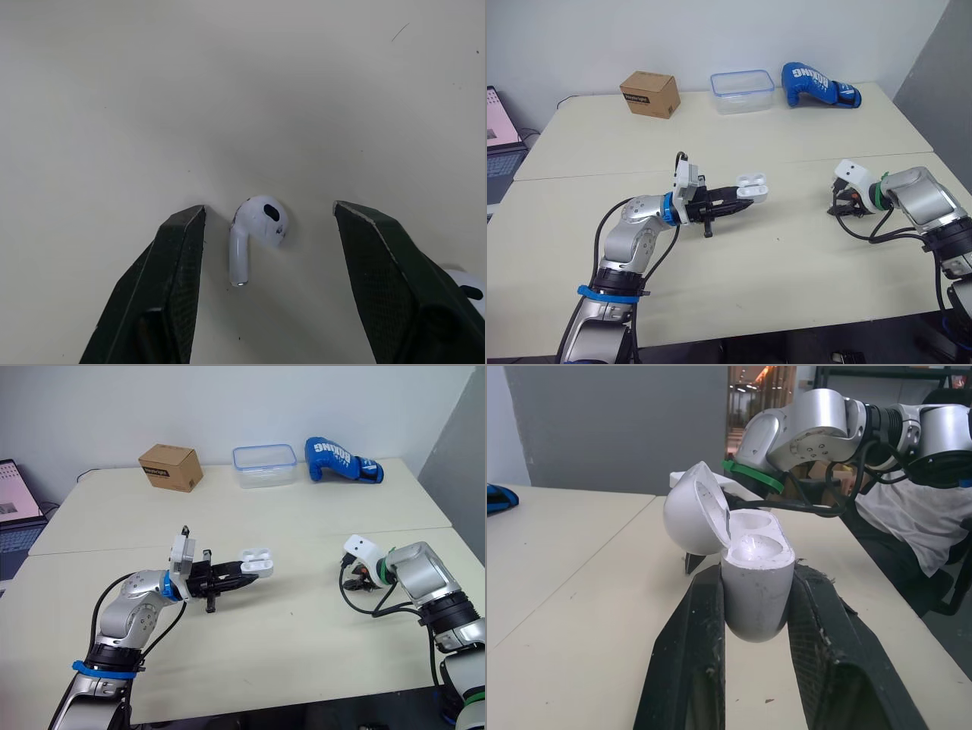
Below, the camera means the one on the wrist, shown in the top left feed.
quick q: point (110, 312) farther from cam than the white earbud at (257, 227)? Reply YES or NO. NO
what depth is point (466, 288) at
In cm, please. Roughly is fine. Point (466, 288) sits about 10 cm away.
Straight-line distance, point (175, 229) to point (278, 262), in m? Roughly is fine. About 0.04 m apart.
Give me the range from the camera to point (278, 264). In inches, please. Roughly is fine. Looks like 4 in.
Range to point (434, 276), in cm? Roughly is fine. 6 cm, roughly.
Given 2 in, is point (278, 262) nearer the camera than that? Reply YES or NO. NO
